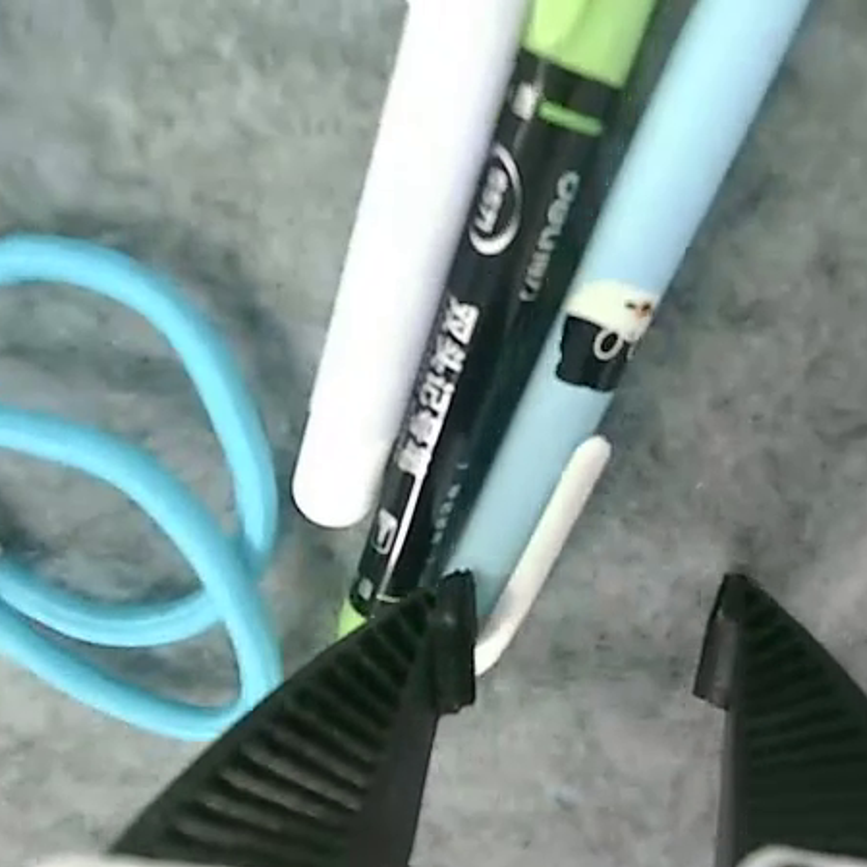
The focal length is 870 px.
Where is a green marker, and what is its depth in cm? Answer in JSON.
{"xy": [524, 236], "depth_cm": 10.7}
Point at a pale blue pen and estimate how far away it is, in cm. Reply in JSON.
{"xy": [730, 49], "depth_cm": 9.6}
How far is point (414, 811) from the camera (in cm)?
10.5
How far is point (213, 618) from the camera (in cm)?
13.5
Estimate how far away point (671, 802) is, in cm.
15.0
